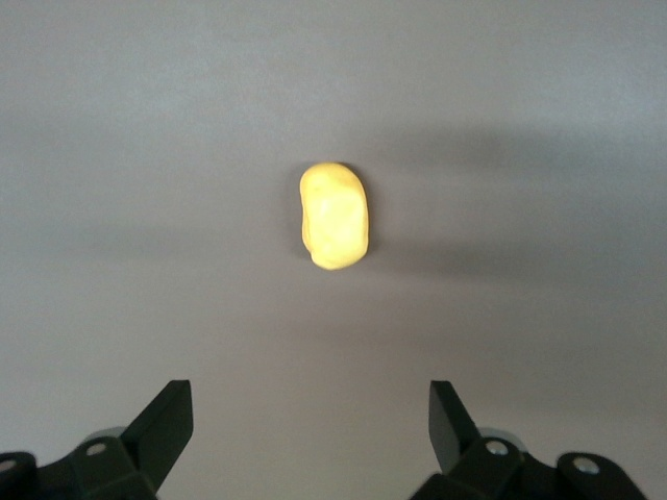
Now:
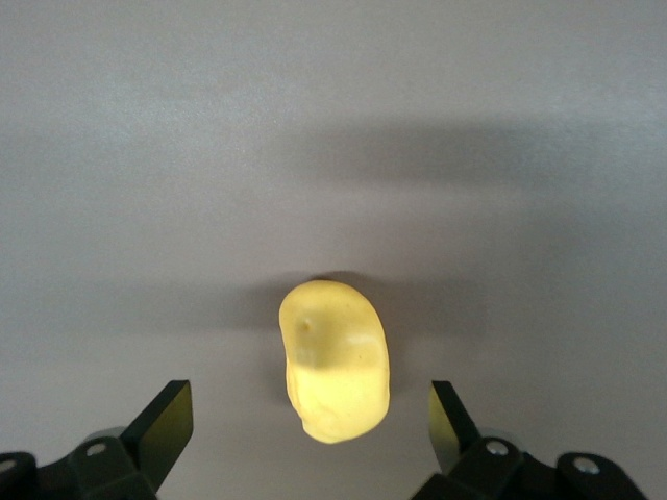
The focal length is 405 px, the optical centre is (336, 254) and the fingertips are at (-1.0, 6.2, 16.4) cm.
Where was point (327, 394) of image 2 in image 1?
[328, 229]
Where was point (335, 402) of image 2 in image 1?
[332, 234]
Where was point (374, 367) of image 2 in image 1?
[359, 215]
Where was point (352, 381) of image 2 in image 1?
[344, 223]
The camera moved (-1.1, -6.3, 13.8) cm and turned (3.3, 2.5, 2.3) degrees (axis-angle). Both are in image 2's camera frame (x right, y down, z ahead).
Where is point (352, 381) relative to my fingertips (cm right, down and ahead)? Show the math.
Match in image 1: (344, 223)
Lens distortion: small
Without the rotation = (344, 223) rotated by (-3.3, -2.5, -2.3) degrees = (326, 246)
Shift in y = 246 - 381 = -135 px
Pixels from centre = 246 - 254 = -8 px
Depth = (focal length * move down - pixels from centre * move ahead) / shift = (405 * (-6.3) - (-8) * 13.8) / (-135) = (-2551.5 - (-110.4)) / (-135) = -2441.1 / (-135) = 18.1 cm
Right of the camera = (x - centre x) * depth / focal length = (352 - 336) * 18.1 / 405 = 0.7 cm
Down from the camera = (y - centre y) * depth / focal length = (381 - 254) * 18.1 / 405 = 5.7 cm
Offset = (right, down, depth) - fingertips = (0.7, 5.7, 18.1) - (-1.0, 6.2, 16.4) = (1.7, -0.5, 1.7) cm
If I closed now, would that point be between the fingertips? no
